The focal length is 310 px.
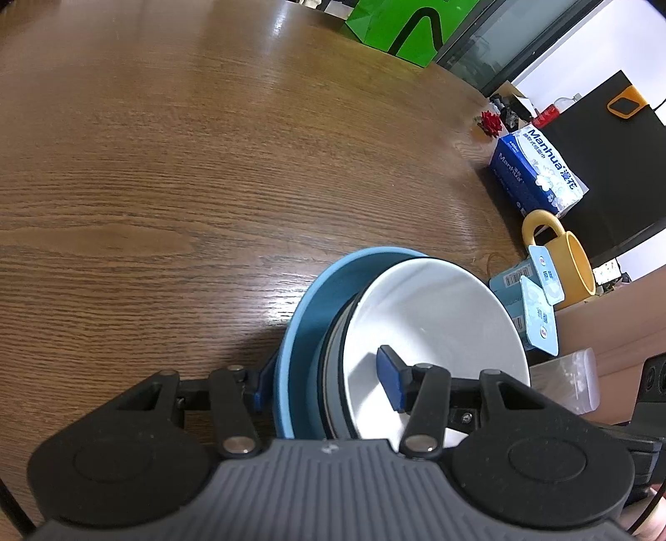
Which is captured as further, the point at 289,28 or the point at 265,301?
the point at 289,28

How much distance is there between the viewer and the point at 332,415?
10.9 centimetres

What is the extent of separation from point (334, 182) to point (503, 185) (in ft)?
1.08

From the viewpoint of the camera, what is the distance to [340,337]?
0.12 meters

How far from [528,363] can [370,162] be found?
0.924 feet

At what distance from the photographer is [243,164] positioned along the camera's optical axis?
21.7cm

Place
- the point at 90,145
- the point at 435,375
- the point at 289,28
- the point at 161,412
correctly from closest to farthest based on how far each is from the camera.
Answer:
the point at 161,412
the point at 435,375
the point at 90,145
the point at 289,28

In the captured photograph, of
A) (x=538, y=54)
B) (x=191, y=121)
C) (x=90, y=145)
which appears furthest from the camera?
(x=538, y=54)

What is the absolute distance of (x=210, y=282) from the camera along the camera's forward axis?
0.569 ft

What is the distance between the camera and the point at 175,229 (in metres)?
0.17

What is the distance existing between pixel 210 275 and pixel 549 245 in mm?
397

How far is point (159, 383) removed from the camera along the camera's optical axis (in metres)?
0.08

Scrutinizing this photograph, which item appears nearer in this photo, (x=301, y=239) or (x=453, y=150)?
(x=301, y=239)

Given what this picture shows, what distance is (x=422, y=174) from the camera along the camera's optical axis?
12.75 inches

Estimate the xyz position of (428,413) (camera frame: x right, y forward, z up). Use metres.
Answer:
(0.025, 0.072, -0.035)

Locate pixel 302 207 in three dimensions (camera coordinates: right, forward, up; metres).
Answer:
(-0.021, 0.227, 0.052)

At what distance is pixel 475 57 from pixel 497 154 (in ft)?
7.74

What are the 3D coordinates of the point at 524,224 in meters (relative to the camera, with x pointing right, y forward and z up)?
(0.270, 0.369, 0.074)

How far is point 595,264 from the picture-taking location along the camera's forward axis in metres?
0.37

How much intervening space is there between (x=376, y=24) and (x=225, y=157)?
43.2cm

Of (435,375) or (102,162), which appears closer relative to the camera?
(435,375)

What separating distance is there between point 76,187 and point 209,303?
0.13 meters

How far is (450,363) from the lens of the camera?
0.18 m
